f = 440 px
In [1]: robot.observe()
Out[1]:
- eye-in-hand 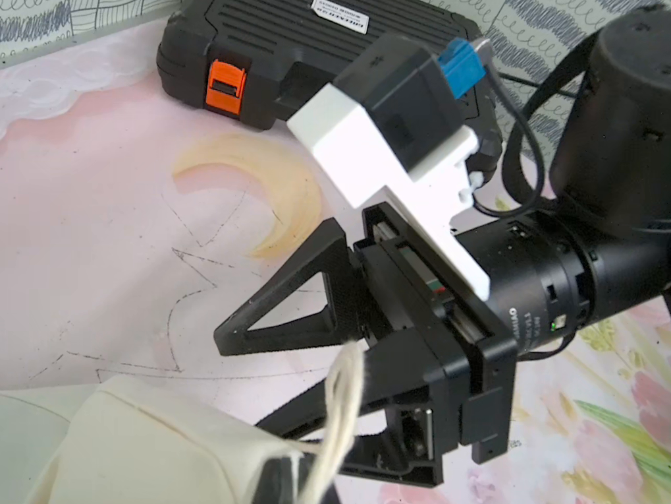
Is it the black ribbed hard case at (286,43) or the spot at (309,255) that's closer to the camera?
spot at (309,255)
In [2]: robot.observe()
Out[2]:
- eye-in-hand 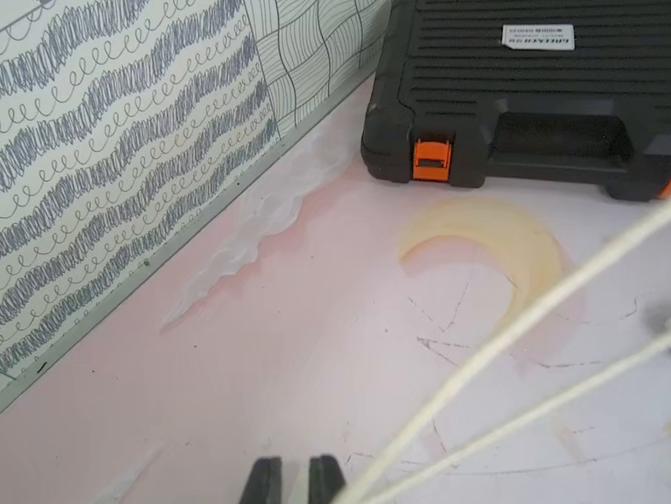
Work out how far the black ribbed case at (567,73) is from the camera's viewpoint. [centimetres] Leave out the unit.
46.4
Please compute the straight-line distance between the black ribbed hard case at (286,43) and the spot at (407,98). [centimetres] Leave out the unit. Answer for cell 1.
36.6
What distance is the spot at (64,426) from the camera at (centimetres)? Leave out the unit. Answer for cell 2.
41.6
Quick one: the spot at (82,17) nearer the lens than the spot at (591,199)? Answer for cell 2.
Yes.
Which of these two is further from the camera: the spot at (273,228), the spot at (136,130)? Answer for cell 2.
spot at (273,228)
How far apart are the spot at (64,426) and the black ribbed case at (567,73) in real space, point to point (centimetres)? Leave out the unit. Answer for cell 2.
59.6
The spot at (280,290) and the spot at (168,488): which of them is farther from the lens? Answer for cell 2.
spot at (280,290)
